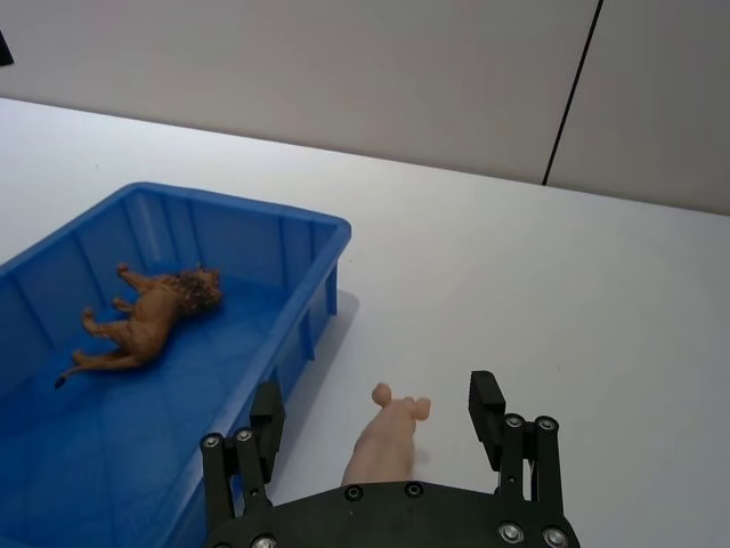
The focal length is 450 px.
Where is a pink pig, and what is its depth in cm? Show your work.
Position in the image: (387, 438)
Opposite edges: (360, 432), (414, 451)
Size in pixels = sqrt((414 - 360)^2 + (451 - 432)^2) = 57 px
Actual size ≈ 2.7 cm
Depth = focal length * actual size / size in pixels = 450 * 2.7 / 57 = 21.3 cm
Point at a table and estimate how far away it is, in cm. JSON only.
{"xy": [548, 287], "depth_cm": 37.5}
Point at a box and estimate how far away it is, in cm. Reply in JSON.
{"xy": [229, 202], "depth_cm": 32.7}
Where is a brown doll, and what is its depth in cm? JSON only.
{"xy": [149, 321], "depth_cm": 28.9}
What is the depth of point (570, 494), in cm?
23.7
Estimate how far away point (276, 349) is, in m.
0.219
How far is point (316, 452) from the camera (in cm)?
25.2
